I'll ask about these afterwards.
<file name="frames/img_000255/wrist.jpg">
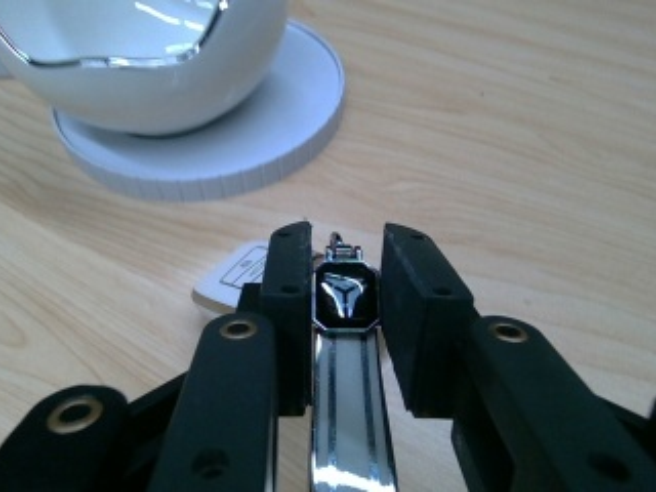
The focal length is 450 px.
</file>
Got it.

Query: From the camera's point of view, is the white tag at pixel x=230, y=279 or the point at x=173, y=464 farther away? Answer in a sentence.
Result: The white tag at pixel x=230, y=279 is further.
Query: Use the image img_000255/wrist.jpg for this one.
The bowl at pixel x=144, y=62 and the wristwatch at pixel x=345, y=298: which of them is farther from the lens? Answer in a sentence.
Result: The bowl is the more distant one.
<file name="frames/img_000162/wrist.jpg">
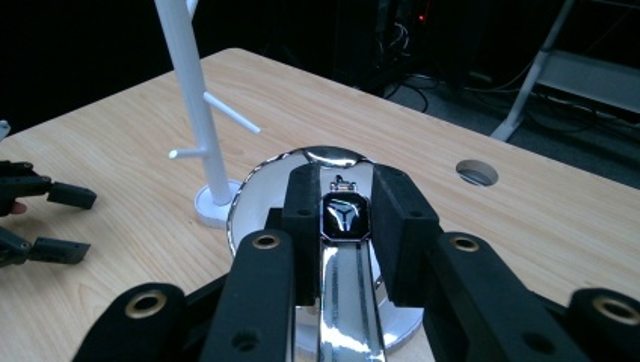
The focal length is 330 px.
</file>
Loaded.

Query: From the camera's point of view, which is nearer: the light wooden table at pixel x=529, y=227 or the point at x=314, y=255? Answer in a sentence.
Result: It looks like the point at x=314, y=255 is nearer.
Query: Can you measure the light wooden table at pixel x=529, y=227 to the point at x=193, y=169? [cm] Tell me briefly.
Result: About 38.5 centimeters, straight-line.
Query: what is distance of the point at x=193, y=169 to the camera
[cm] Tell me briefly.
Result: Around 40.7 centimeters.
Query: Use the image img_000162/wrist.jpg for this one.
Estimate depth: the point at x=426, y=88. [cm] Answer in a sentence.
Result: Its depth is about 189.4 centimeters.
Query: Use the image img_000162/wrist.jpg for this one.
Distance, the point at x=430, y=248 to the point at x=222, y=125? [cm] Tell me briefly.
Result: 44.5 centimeters
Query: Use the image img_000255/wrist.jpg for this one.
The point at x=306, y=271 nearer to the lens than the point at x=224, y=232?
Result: Yes
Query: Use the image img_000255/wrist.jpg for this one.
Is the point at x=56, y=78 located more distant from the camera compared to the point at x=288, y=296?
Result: Yes
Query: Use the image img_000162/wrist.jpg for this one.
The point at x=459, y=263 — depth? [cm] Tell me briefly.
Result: Around 6.5 centimeters.
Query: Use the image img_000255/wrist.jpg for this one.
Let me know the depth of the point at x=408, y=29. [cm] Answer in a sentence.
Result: That's 32.4 centimeters.
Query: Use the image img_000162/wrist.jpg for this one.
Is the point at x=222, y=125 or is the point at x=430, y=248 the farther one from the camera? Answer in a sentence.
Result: The more distant is the point at x=222, y=125.
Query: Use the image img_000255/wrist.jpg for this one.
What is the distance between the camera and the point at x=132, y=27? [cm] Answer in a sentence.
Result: Its depth is about 23.5 centimeters.
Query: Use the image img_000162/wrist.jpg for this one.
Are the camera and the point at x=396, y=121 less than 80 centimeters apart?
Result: Yes
